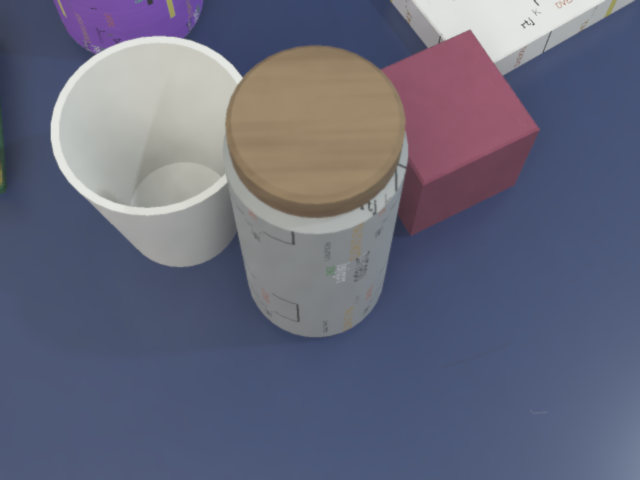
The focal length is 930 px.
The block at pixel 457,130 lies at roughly 39.1 cm from the camera.
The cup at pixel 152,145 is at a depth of 42.7 cm.
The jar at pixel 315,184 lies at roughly 28.3 cm from the camera.
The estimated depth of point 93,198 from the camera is 34.6 cm.
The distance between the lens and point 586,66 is 47.0 cm.
